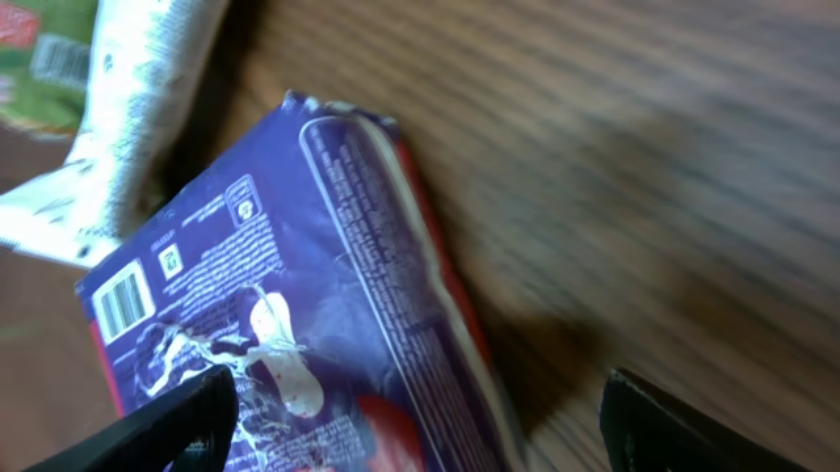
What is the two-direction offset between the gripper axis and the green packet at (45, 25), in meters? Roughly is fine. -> left by 0.15, up by 0.08
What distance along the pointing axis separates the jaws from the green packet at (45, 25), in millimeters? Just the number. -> 117
